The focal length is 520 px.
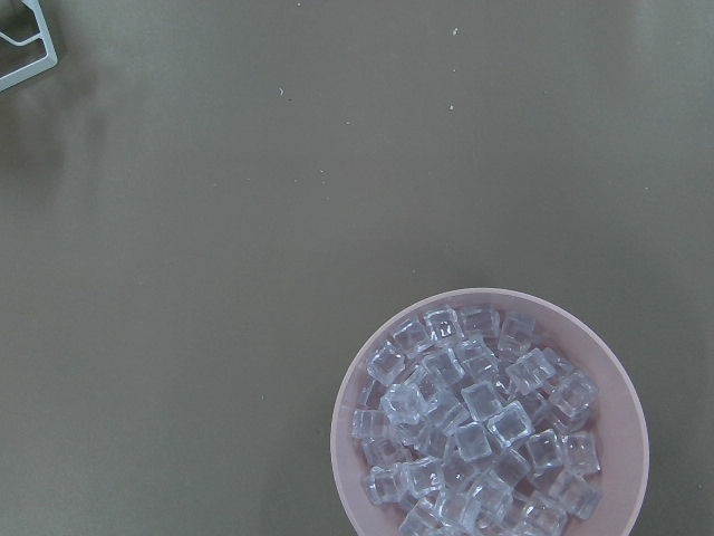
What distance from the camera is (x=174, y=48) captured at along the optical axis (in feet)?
1.60

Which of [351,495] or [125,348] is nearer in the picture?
[351,495]

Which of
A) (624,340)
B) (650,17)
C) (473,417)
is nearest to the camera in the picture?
(473,417)

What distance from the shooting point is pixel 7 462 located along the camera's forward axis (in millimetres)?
453

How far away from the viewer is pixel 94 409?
0.45 meters

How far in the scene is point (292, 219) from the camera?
1.498ft

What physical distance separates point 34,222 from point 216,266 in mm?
181

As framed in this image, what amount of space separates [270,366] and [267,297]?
5.9 centimetres

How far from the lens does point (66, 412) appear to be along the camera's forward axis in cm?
45.4

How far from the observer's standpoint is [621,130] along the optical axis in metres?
0.44

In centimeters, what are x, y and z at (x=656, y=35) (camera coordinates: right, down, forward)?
(25.8, -20.4, 44.6)

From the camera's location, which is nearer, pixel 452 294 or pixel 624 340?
pixel 452 294

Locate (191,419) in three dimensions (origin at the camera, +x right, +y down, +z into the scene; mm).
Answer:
(-142, 126, 443)

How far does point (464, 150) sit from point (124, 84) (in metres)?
0.32

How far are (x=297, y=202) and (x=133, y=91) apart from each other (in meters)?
0.19

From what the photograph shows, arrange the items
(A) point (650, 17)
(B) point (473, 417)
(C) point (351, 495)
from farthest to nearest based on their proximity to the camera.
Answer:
(A) point (650, 17) > (B) point (473, 417) > (C) point (351, 495)

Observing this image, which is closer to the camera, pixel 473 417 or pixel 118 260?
pixel 473 417

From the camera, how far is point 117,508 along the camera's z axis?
0.44 metres

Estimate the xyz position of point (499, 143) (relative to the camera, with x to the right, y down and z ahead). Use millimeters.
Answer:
(122, -110, 447)

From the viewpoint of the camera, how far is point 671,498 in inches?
15.76

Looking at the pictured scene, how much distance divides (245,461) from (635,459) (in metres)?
0.29

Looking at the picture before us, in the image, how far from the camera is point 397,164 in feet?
1.49

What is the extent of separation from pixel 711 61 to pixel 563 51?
122mm
